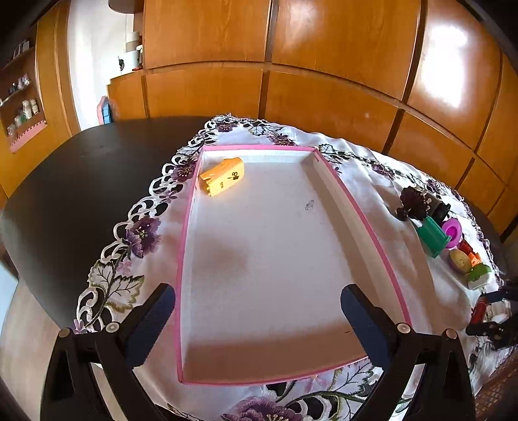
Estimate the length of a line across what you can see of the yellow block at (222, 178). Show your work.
True size ≈ 3.5 cm
Endpoints: (215, 165), (229, 188)
Size in pixels = √((229 − 215)² + (188 − 165)²) = 27 px
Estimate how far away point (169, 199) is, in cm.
23.7
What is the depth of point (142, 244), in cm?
18.8
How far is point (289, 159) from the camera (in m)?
0.304
